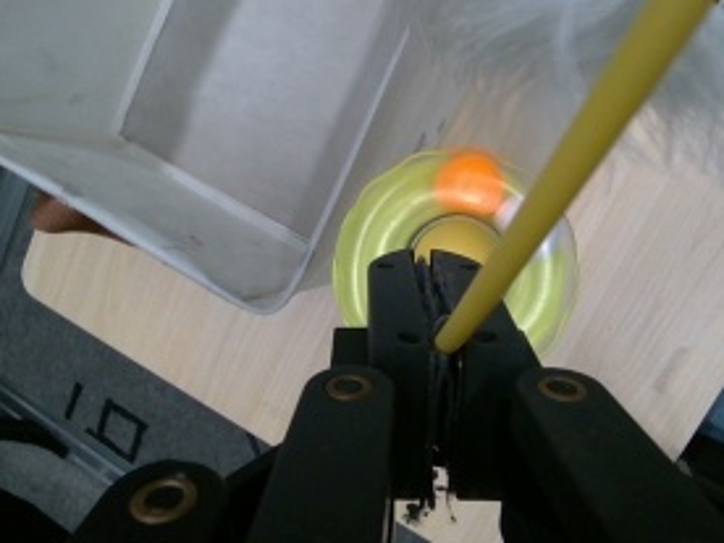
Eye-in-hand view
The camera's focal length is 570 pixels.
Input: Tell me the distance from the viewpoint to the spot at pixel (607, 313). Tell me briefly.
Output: The estimated depth of the spot at pixel (607, 313) from the camera is 17 inches.
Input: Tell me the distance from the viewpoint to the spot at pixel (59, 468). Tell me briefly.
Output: The estimated depth of the spot at pixel (59, 468) from the camera is 54 inches.
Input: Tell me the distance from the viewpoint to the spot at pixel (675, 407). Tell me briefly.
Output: The estimated depth of the spot at pixel (675, 407) from the camera is 17 inches.
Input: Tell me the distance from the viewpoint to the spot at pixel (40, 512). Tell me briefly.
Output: The estimated depth of the spot at pixel (40, 512) from the camera is 52 inches.
